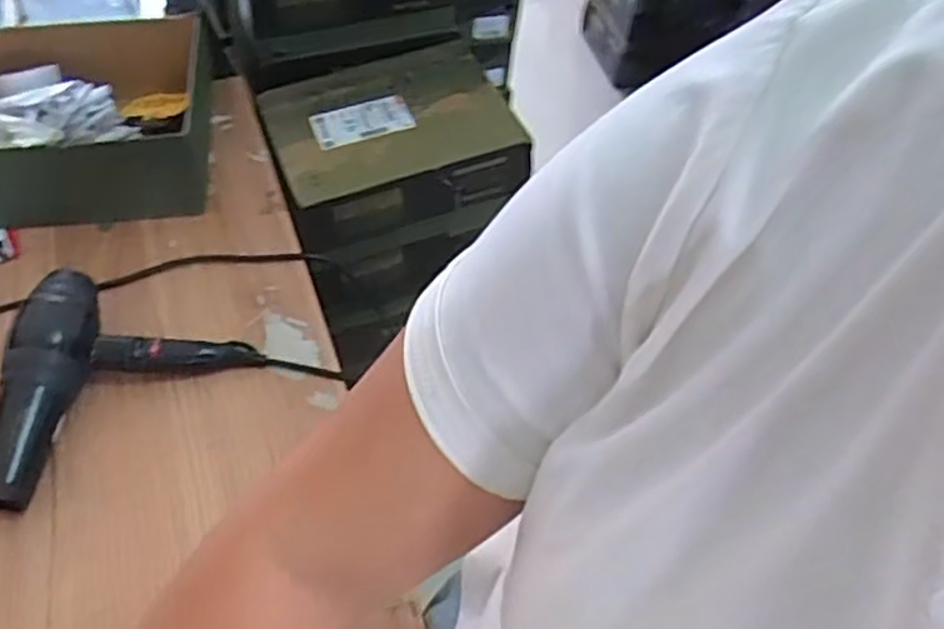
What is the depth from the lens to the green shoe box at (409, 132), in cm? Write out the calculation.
Opposite edges: (280, 178), (509, 106)
Real size across the line of sight ≈ 34.4 cm
Apparent size = sqrt((509 - 280)^2 + (178 - 106)^2) = 240 px
Focal length ≈ 810 px
Depth = focal length * real size / apparent size = 810 * 34.4 / 240 = 116.1 cm
